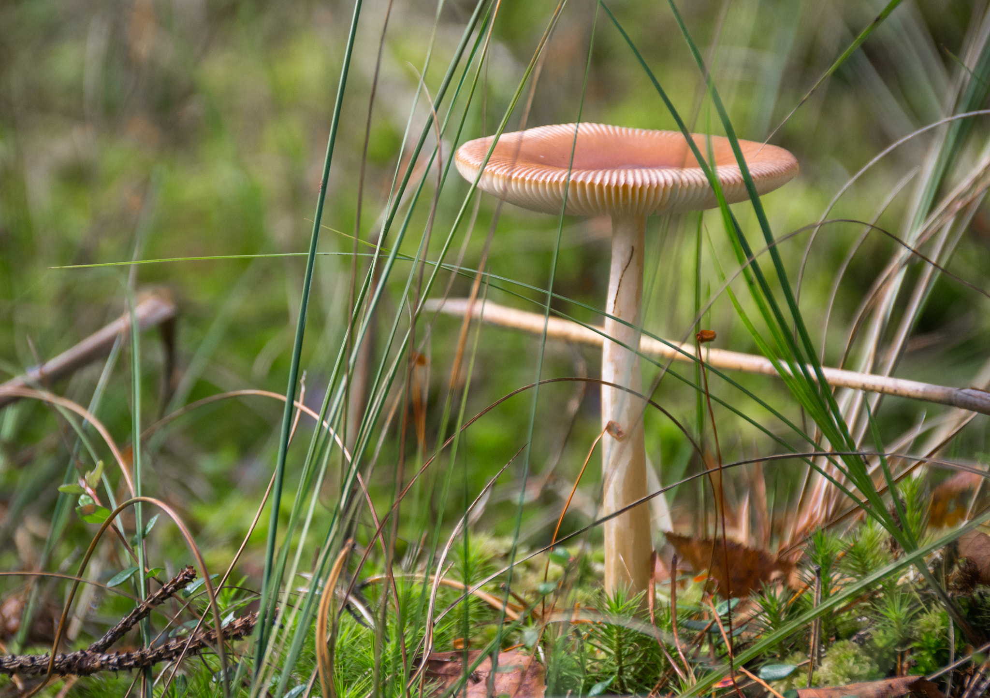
Determine whether the mushroom cap near (617, 168) is located at a distance greater than 300 millimetres from the camera.
Answer: No.
Please tell me the depth of the mushroom stem near (626, 414) as seen from the camera. In mm, please. Say it as you would aloud.
Answer: One hundred ninety millimetres.
How far is the fallen leaf near (738, 563) from where the picture was taken in mm? Say it as you would aloud.
Answer: One hundred seventy-six millimetres.
quick check: the point at (537, 178) or the point at (624, 287) closer to cam?
Answer: The point at (537, 178).
How far is the point at (624, 287) to the fallen leaf near (738, 563) in mm? Say it as you would aloud.
Answer: Seventy millimetres.
how far is the mushroom cap near (617, 168) from the mushroom stem near (626, 414) in real life
In mm, please. Say it as you would aloud.
Answer: Sixty millimetres.
Kindly provide the distance between the thin dry stick near (452, 586) and the point at (626, 490). In mm, please. Say it as you would aloud.
Answer: Fifty millimetres.
What distance separates the thin dry stick near (452, 586) from the camera in mm? Say it as you would aloud.
Answer: One hundred ninety-two millimetres.
